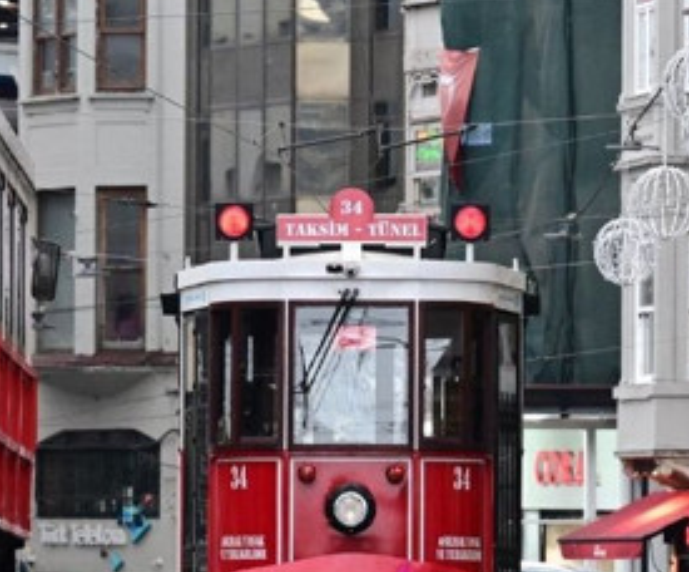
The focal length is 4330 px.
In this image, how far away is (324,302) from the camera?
1160 inches

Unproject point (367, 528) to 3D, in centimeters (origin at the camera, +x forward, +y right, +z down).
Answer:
(2900, 15, 162)

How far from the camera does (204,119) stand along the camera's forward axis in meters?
76.0

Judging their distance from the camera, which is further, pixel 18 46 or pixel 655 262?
pixel 18 46

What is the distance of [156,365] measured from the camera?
7328 cm

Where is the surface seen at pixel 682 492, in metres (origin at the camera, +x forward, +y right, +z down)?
(56.97, 4.44, 2.72)

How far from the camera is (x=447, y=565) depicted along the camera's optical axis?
2898 centimetres

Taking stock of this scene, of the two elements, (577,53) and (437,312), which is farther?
(577,53)

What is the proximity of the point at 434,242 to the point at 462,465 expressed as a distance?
5.85 ft

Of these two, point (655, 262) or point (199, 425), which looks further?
point (655, 262)

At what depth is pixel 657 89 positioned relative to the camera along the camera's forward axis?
187ft

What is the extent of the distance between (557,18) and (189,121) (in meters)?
13.5

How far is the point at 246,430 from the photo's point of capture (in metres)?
29.6

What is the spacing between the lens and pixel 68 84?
251ft

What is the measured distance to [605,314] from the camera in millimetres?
63367

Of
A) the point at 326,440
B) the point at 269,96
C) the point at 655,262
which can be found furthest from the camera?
the point at 269,96

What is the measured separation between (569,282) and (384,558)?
34.8 m

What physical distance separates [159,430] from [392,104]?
6860 mm

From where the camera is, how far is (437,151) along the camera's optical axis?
7035cm

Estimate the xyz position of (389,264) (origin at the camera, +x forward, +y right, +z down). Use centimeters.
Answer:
(2963, 31, -15)

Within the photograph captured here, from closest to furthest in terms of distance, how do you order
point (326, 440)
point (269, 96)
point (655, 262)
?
point (326, 440)
point (655, 262)
point (269, 96)

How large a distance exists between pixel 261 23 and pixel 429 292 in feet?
151

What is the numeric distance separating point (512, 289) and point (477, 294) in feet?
2.42
